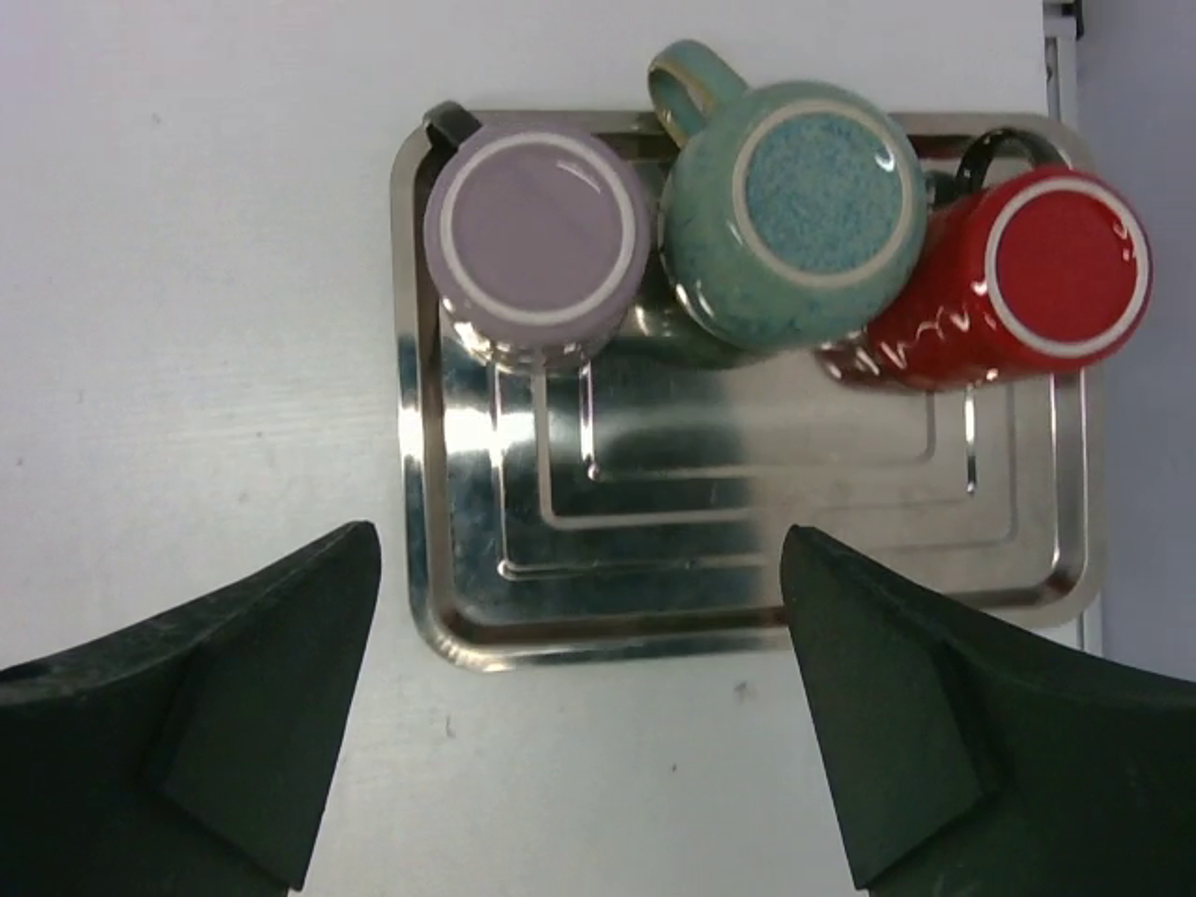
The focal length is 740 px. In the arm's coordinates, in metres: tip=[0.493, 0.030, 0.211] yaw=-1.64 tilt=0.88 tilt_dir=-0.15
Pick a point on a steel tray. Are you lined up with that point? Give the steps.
Steel tray: pixel (748, 617)
Going straight down, the gripper lands at: (544, 488)
Gap right in the image ≈ 0.101 m
Gap up in the image ≈ -0.063 m
Image right, in the arm's axes = (cos(yaw), sin(yaw)) = (cos(-1.64), sin(-1.64)) = (-0.069, -0.998)
Image up, in the arm's axes = (-sin(yaw), cos(yaw)) = (0.998, -0.069)
Move = gap right × image right + gap up × image up = 0.101 × (-0.069, -0.998) + (-0.063) × (0.998, -0.069) = (-0.070, -0.096) m
Target = tip + move = (0.493, 0.030) + (-0.070, -0.096) = (0.423, -0.066) m
Length of the move = √((-0.070)² + (-0.096)²) = 0.119 m
Lined up (within 0.02 m)? 0.119 ≥ 0.02, so no
